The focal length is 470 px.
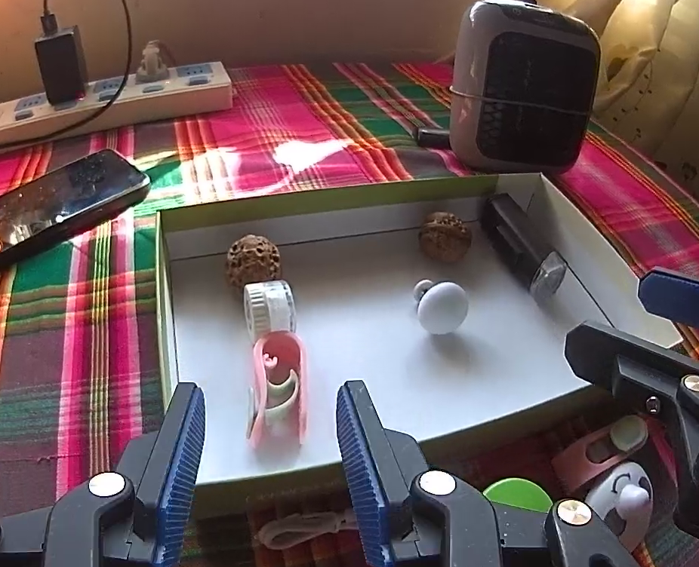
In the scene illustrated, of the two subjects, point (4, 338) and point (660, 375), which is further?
point (4, 338)

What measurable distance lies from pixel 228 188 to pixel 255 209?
0.073 m

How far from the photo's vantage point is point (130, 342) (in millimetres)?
201

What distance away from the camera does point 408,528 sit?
0.075 meters

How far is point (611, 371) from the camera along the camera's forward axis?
124mm

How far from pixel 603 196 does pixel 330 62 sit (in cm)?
34.4

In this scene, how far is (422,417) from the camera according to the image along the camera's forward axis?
0.192 metres

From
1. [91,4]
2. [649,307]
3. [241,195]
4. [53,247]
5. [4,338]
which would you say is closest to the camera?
[649,307]

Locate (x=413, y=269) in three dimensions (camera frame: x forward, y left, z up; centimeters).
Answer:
(25.5, -3.5, 0.8)

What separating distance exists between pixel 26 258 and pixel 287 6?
417 mm

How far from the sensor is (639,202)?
36.1 cm

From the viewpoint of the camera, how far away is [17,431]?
0.157 meters

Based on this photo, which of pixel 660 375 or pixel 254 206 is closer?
pixel 660 375

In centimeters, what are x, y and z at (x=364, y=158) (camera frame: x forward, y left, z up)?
(34.1, -1.3, 9.3)

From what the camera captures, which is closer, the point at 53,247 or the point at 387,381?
the point at 387,381

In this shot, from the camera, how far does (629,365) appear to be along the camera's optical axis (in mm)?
115

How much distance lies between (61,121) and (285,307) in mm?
298

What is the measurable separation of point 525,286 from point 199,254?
0.605ft

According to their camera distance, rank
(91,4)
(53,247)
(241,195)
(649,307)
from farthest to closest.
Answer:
(91,4), (241,195), (53,247), (649,307)

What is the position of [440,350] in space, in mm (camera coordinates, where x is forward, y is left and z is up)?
(219, -44, -32)

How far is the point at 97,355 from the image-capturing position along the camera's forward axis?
193 millimetres

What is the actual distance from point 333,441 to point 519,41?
10.90 inches

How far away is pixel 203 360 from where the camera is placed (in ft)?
0.645
